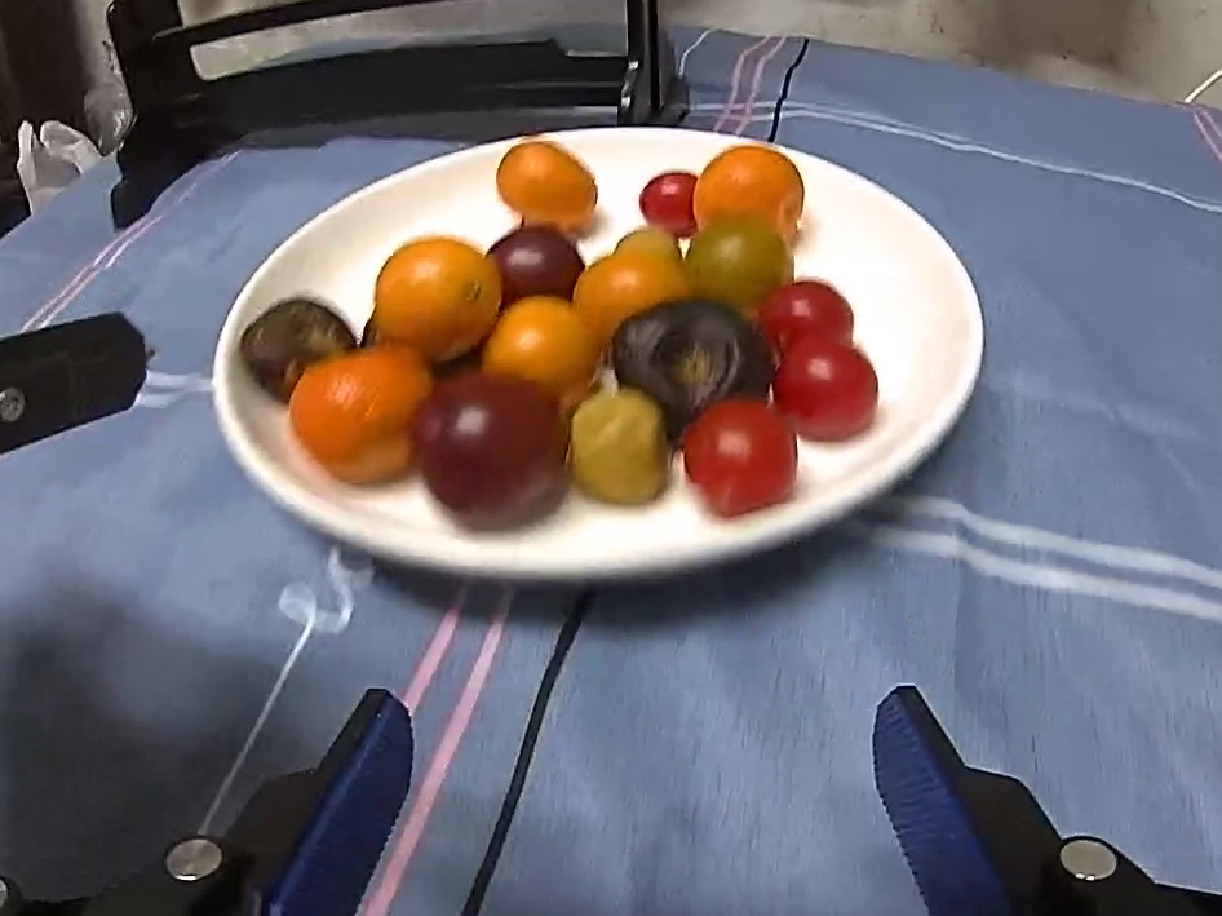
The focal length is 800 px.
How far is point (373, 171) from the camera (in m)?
0.405
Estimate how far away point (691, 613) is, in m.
0.199
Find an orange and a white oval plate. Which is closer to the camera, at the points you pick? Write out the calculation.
Orange: at (435, 288), depth ≈ 21.0 cm
White oval plate: at (902, 277), depth ≈ 26.8 cm
Compare the depths: 21.0 < 26.8
Closer: orange
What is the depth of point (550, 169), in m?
0.300
